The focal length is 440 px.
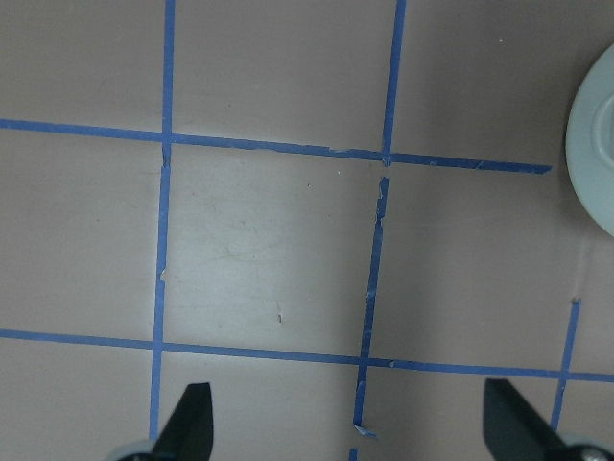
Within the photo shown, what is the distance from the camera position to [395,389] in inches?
20.83

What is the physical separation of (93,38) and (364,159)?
31.4cm

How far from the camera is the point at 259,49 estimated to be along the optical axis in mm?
469

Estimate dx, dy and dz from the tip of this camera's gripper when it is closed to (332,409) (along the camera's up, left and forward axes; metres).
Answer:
(-0.157, -0.014, 0.372)

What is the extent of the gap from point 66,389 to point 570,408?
60.4cm

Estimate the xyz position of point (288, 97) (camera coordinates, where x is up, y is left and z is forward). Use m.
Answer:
(0.142, 0.025, 0.477)

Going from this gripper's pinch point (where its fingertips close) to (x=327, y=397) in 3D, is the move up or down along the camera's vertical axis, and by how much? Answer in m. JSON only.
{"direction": "down", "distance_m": 0.141}

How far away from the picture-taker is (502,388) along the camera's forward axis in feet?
0.44

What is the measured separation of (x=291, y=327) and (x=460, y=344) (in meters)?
0.20

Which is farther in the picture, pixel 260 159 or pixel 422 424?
pixel 422 424

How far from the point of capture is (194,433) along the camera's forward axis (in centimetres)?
12.4

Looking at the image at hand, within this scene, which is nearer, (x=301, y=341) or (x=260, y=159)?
(x=260, y=159)

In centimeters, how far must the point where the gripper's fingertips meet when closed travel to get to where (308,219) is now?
34.4

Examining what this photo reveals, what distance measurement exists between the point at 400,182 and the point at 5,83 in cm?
43.9

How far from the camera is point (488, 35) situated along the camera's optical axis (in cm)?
47.0

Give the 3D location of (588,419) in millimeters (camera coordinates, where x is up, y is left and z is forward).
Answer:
(-231, -338, 537)

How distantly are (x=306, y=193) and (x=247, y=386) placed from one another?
23.9cm

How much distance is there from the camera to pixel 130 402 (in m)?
0.53

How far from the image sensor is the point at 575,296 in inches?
20.24

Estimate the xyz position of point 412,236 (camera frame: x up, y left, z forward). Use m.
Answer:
(-0.008, -0.114, 0.502)

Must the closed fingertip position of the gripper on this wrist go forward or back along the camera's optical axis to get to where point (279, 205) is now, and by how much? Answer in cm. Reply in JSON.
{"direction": "forward", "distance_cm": 33.4}

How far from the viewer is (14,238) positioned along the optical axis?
49.6cm

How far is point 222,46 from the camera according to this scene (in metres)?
0.47

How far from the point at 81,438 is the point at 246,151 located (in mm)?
399
